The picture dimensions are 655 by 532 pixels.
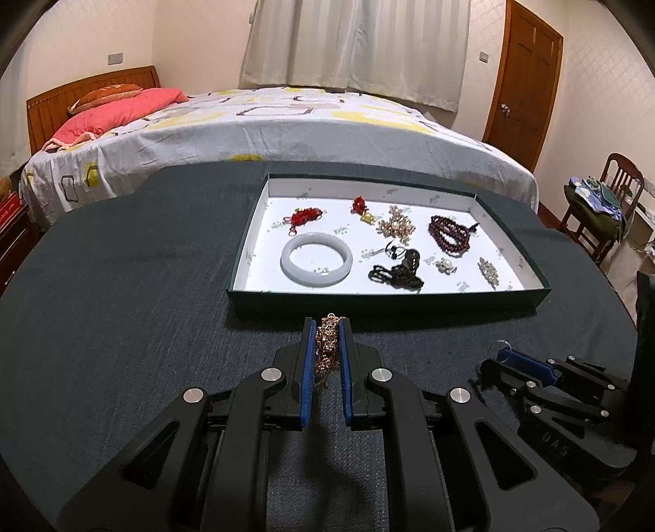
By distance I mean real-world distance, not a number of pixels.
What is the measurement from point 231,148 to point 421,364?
56.3 centimetres

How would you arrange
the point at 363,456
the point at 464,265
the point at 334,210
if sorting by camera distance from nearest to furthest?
1. the point at 363,456
2. the point at 464,265
3. the point at 334,210

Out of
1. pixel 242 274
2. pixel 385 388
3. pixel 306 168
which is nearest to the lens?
pixel 385 388

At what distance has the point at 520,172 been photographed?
527 mm

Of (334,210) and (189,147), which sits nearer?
(334,210)

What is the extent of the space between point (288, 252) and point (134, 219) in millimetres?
246

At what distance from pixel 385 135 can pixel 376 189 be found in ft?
0.835

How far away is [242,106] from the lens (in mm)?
722

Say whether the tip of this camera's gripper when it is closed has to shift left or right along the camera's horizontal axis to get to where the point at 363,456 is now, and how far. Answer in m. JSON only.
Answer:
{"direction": "right", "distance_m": 0.022}

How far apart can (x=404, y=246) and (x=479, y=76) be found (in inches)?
86.41

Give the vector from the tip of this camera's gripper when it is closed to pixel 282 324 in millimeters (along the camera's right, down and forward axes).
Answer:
(-35, 12, 59)

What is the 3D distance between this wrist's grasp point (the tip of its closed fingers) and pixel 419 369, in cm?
9.0

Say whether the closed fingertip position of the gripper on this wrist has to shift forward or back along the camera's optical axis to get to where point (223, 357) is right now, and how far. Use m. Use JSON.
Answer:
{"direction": "forward", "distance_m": 0.032}

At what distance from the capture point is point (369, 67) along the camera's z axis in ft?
4.489

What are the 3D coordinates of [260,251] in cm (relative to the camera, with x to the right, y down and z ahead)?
(-6.8, -1.3, 25.0)

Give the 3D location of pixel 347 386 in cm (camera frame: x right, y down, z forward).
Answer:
(0.6, 3.9, 7.5)

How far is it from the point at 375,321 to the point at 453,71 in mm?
2106

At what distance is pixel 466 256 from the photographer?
0.277m

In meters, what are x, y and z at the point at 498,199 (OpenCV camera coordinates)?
(0.408, -0.155, 0.490)

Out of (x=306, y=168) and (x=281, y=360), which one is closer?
(x=281, y=360)

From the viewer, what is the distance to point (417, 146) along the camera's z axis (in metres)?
0.513

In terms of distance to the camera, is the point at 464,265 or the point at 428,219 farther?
the point at 428,219

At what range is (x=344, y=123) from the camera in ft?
1.630

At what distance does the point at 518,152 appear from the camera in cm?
175.6

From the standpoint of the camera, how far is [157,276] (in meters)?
0.209

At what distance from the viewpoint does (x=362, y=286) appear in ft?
0.741

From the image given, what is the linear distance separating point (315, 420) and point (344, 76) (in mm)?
1919
